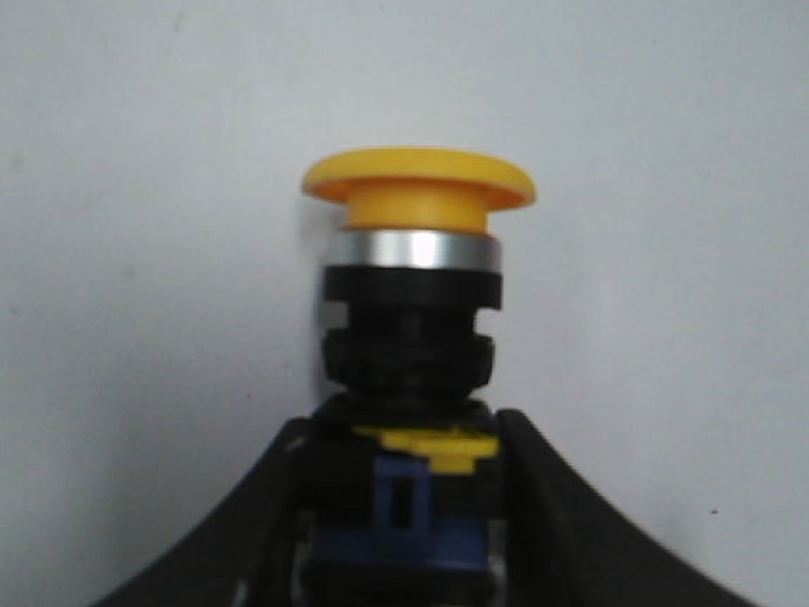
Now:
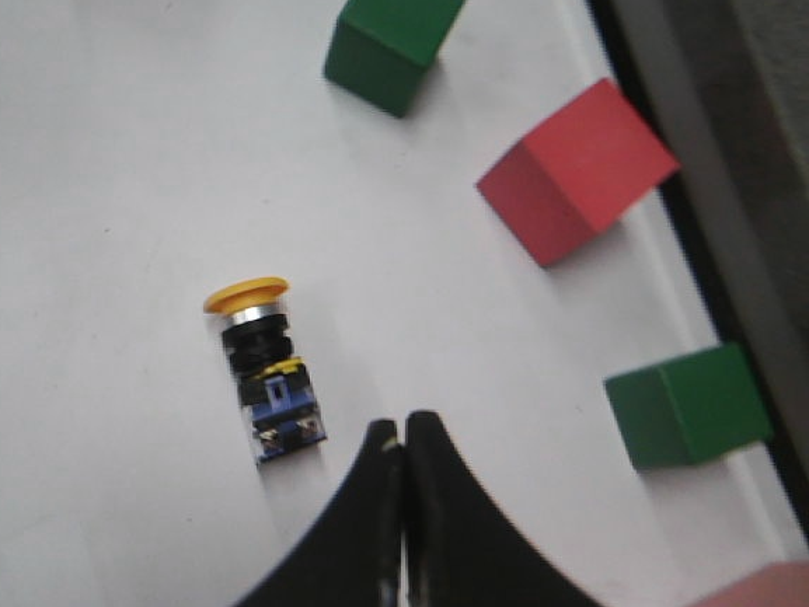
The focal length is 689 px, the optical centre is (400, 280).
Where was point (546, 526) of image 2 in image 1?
out of view
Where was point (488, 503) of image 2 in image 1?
on the gripper
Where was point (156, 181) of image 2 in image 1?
out of view
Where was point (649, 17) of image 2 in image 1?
out of view
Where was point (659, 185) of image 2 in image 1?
out of view
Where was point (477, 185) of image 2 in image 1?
out of view
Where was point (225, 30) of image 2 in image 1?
out of view
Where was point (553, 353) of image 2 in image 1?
out of view
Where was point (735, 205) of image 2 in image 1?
out of view
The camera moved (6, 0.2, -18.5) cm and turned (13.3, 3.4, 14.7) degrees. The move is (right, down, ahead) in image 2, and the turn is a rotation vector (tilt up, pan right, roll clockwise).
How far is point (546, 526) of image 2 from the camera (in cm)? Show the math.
Match in image 1: out of view, so can't triangulate
Estimated depth ≈ 33.5 cm
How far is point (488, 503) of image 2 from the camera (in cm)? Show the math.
Match in image 1: it moves with the camera, so can't triangulate
Estimated depth ≈ 8.5 cm
